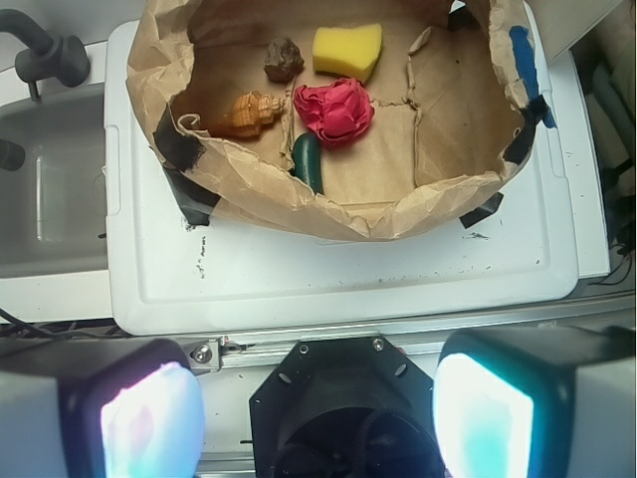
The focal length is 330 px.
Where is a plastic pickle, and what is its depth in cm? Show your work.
Position in the image: (309, 162)
Edge pixels: (294, 164), (321, 163)
Apparent size = √((321 − 294)² + (164 − 163)²) = 27 px
Real size ≈ 2.1 cm
Distance = focal length × real size ÷ apparent size = 330 × 2.1 ÷ 27 = 25.7 cm
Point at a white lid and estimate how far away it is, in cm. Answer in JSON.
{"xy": [338, 274], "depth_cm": 26.5}
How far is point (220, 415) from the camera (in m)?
0.265
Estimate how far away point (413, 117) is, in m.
0.268
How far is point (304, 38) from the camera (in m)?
0.275
